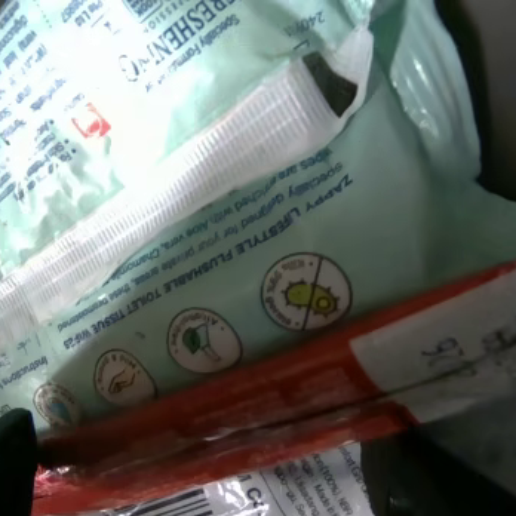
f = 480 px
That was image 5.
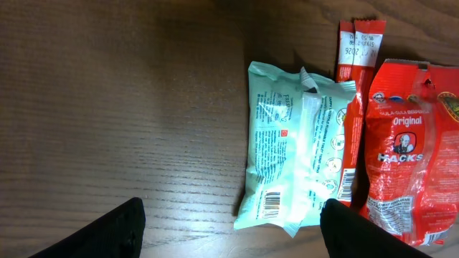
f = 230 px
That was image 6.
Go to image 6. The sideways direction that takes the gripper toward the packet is right.
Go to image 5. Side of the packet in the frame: left.
